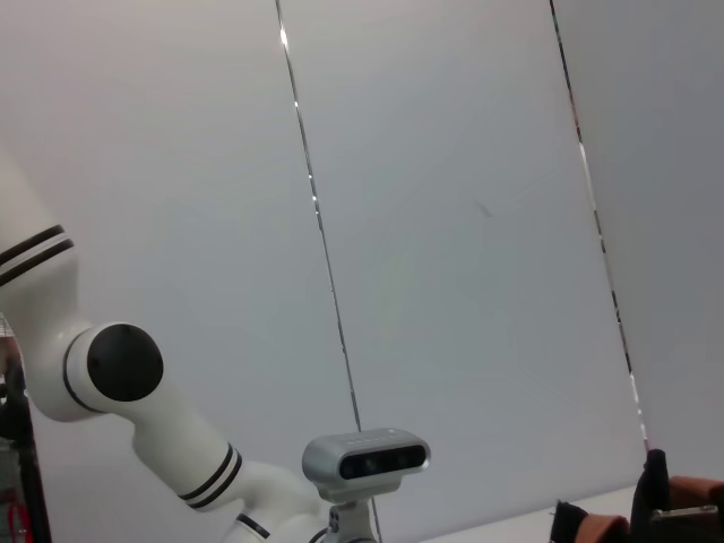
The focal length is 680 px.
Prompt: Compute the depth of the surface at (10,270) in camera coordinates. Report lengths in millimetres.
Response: 535 millimetres

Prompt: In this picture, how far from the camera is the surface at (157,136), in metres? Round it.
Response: 0.91 metres

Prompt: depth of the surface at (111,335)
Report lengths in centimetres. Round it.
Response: 55 centimetres

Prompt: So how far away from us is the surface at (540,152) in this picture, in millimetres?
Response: 1021 millimetres

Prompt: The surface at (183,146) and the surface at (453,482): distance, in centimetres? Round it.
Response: 59 centimetres

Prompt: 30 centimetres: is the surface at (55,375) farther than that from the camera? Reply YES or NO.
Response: YES

